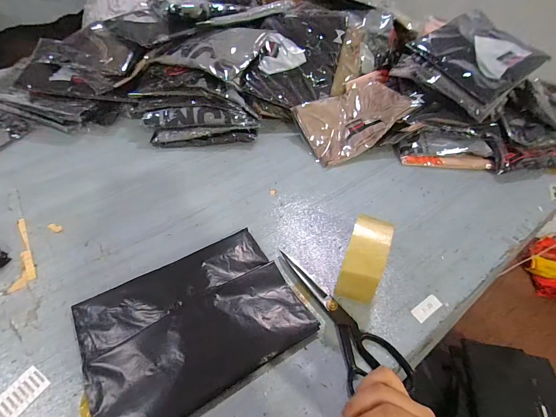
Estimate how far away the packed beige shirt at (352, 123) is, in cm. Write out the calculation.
Edge pixels: (306, 141), (412, 101)
Actual span ≈ 26.7 cm
Span in pixels = √((412 − 306)² + (141 − 101)²) = 113 px
Focal length ≈ 300 px
Depth = focal length × actual span ÷ span in pixels = 300 × 26.7 ÷ 113 = 70.9 cm
